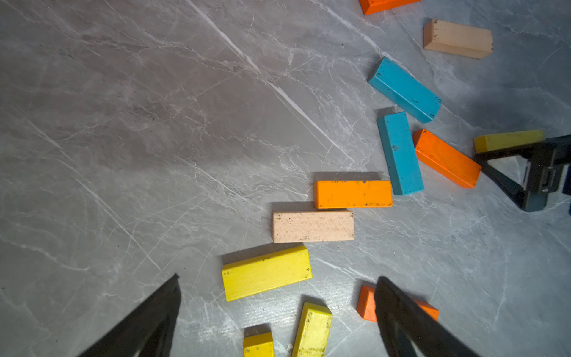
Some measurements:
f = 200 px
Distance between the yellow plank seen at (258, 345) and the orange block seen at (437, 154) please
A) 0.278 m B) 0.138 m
A
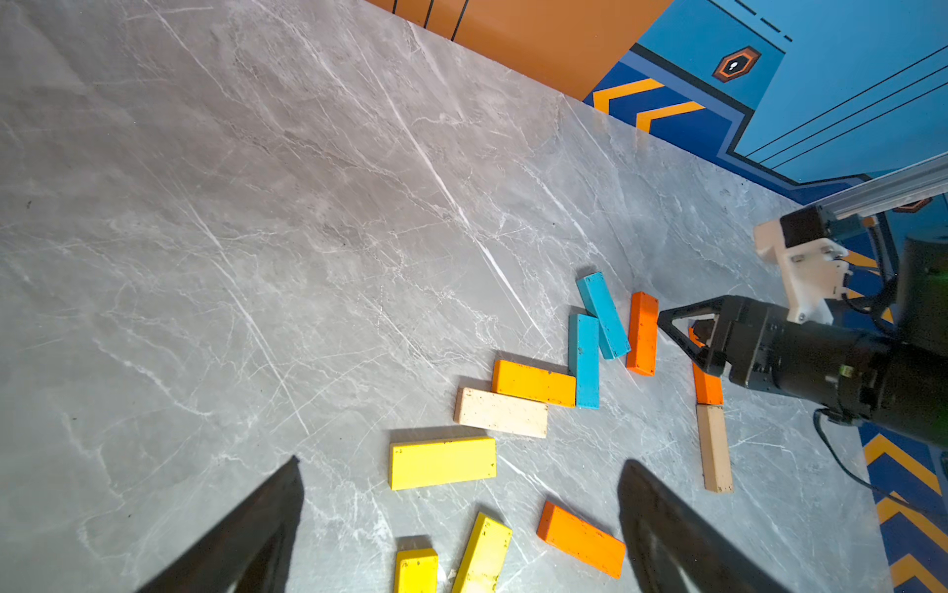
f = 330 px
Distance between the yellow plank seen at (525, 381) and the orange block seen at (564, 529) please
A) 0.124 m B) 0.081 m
A
